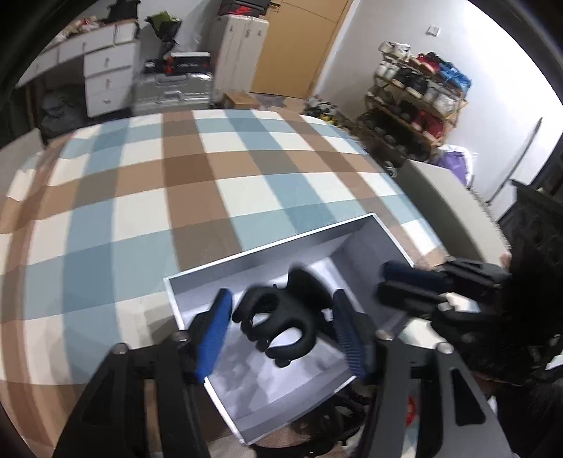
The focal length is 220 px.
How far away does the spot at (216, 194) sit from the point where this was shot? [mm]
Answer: 235 mm
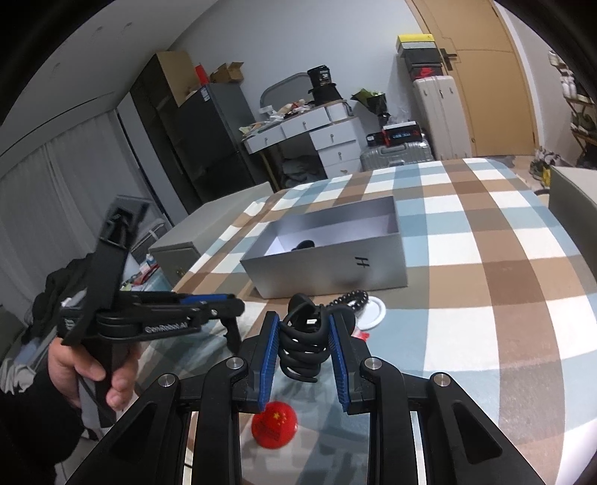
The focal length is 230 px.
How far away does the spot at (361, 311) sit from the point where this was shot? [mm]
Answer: 214 mm
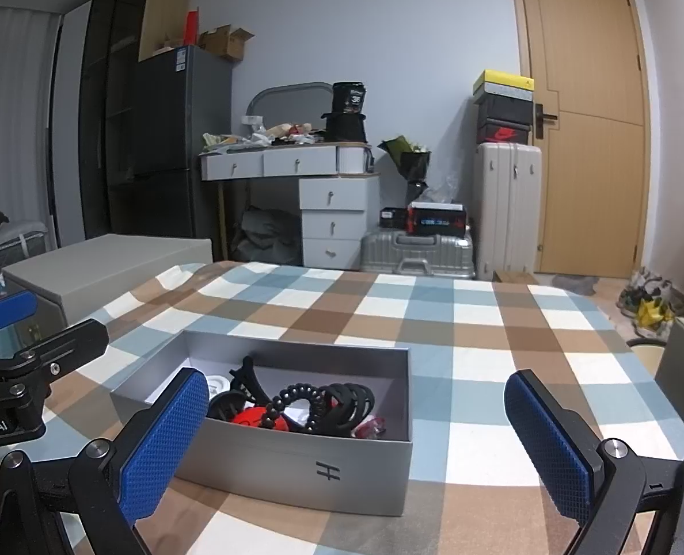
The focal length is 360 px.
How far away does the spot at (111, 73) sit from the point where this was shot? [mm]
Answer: 1860 mm
